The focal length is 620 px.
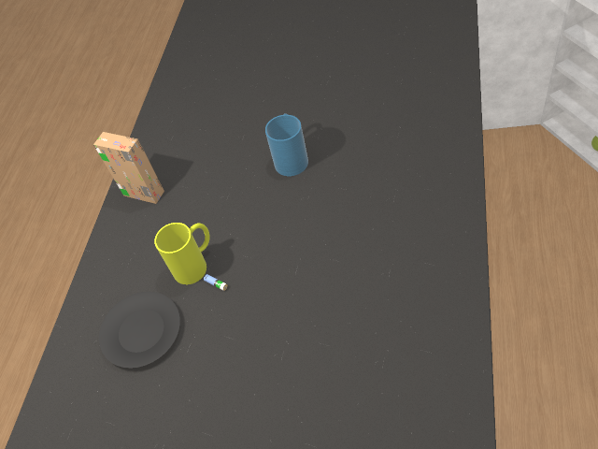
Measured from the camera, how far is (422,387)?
1.046 metres

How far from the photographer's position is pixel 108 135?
128.1 centimetres

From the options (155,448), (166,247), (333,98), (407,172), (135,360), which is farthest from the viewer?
(333,98)

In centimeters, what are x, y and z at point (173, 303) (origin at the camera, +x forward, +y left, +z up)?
(120.0, 24.5, -15.4)

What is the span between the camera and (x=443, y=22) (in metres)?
1.598

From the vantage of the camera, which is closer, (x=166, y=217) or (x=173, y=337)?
(x=173, y=337)

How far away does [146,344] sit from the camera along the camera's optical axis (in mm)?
1166

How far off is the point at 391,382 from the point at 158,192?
0.661m

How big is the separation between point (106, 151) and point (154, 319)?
0.364 metres

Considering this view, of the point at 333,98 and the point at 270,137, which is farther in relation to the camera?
the point at 333,98

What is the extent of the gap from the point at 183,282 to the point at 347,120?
1.768ft

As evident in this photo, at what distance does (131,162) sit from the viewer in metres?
1.271

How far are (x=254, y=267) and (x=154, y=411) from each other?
332 mm

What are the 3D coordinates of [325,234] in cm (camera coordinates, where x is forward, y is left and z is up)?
(126.1, -5.4, -2.0)

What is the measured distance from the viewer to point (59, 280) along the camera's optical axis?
2288 mm

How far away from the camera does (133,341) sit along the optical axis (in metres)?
1.174

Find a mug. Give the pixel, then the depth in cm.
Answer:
[185, 258], 117.3 cm

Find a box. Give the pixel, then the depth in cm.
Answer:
(129, 166), 129.0 cm

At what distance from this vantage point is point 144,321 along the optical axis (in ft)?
3.929
